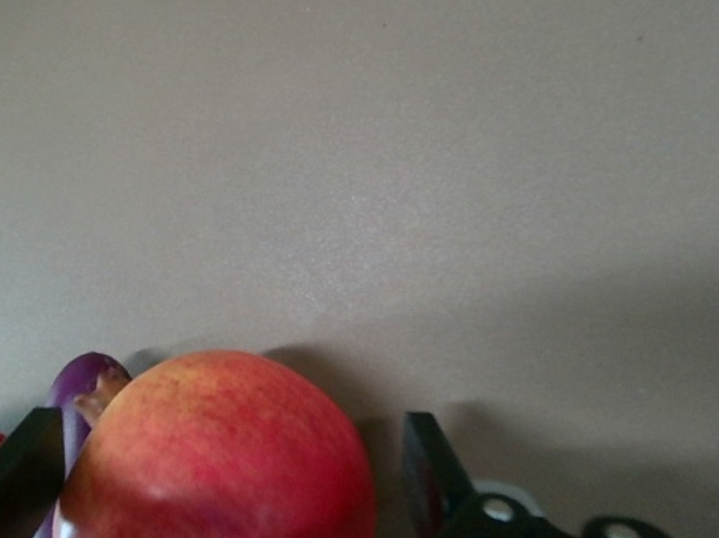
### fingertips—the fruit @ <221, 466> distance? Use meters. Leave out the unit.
0.043

